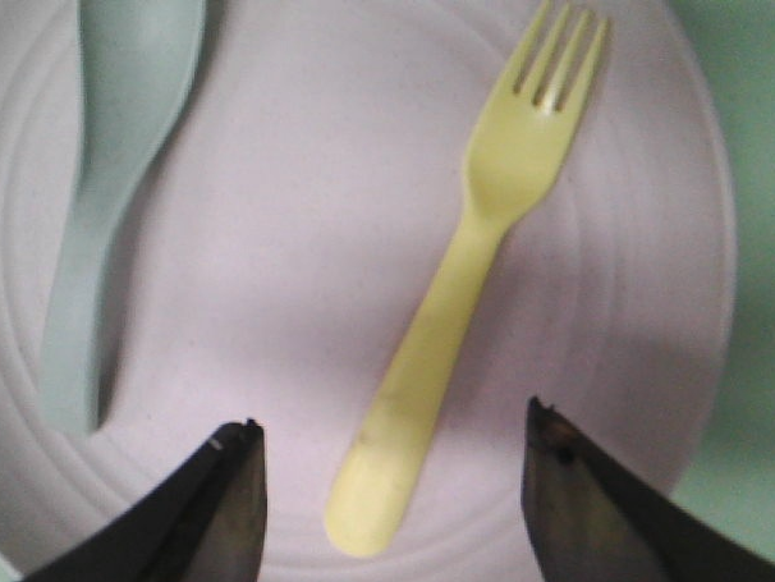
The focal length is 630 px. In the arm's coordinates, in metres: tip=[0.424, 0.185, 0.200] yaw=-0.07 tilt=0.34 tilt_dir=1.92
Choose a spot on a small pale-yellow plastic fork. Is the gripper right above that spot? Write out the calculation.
Small pale-yellow plastic fork: pixel (531, 114)
Spot straight below the gripper: (424, 392)
Offset right in the image ≈ 0.031 m
Offset up in the image ≈ 0.077 m
Image right, in the arm's axes = (cos(yaw), sin(yaw)) = (cos(-0.07), sin(-0.07)) = (0.998, -0.070)
Image up, in the arm's axes = (-sin(yaw), cos(yaw)) = (0.070, 0.998)
Move = offset right × image right + offset up × image up = 0.031 × (0.998, -0.070) + 0.077 × (0.070, 0.998) = (0.036, 0.075) m
Goal = tip + move = (0.424, 0.185) + (0.036, 0.075) = (0.460, 0.260) m
Distance to move = √(0.036² + 0.075²) = 0.083 m
Lined up (within 0.02 m)? 0.083 ≥ 0.02, so no
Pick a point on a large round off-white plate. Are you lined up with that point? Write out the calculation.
Large round off-white plate: pixel (284, 239)
Spot straight below the gripper: (424, 392)
Offset right in the image ≈ -0.041 m
Offset up in the image ≈ 0.045 m
Image right, in the arm's axes = (cos(yaw), sin(yaw)) = (cos(-0.07), sin(-0.07)) = (0.998, -0.070)
Image up, in the arm's axes = (-sin(yaw), cos(yaw)) = (0.070, 0.998)
Move = offset right × image right + offset up × image up = -0.041 × (0.998, -0.070) + 0.045 × (0.070, 0.998) = (-0.038, 0.048) m
Goal = tip + move = (0.424, 0.185) + (-0.038, 0.048) = (0.386, 0.233) m
Distance to move = √((-0.038)² + 0.048²) = 0.061 m
Lined up (within 0.02 m)? 0.061 ≥ 0.02, so no
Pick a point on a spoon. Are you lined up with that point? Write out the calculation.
Spoon: pixel (140, 45)
Spot straight below the gripper: (424, 392)
Offset right in the image ≈ -0.074 m
Offset up in the image ≈ 0.098 m
Image right, in the arm's axes = (cos(yaw), sin(yaw)) = (cos(-0.07), sin(-0.07)) = (0.998, -0.070)
Image up, in the arm's axes = (-sin(yaw), cos(yaw)) = (0.070, 0.998)
Move = offset right × image right + offset up × image up = -0.074 × (0.998, -0.070) + 0.098 × (0.070, 0.998) = (-0.067, 0.103) m
Goal = tip + move = (0.424, 0.185) + (-0.067, 0.103) = (0.357, 0.288) m
Distance to move = √((-0.067)² + 0.103²) = 0.123 m
Lined up (within 0.02 m)? 0.123 ≥ 0.02, so no
